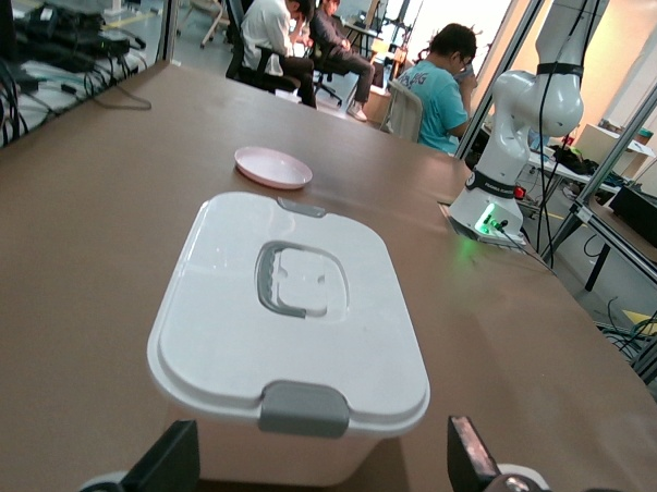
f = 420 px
gripper approach distance the white box at (294, 316): 21.6 cm
the white box at (294, 316) side-to-side offset from the jaws: 4.2 cm left
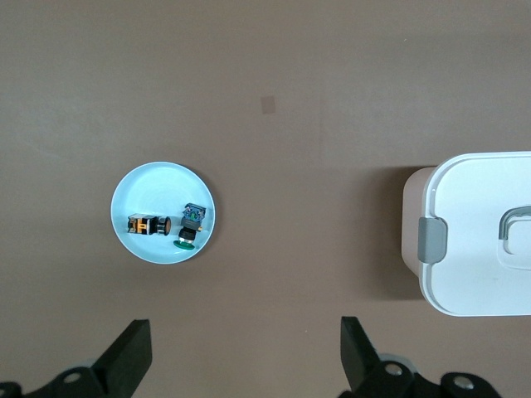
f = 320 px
gripper approach distance the orange switch at (148, 225): 38.7 cm
the white lidded box at (473, 240) side-to-side offset from the jaws: 29.4 cm right
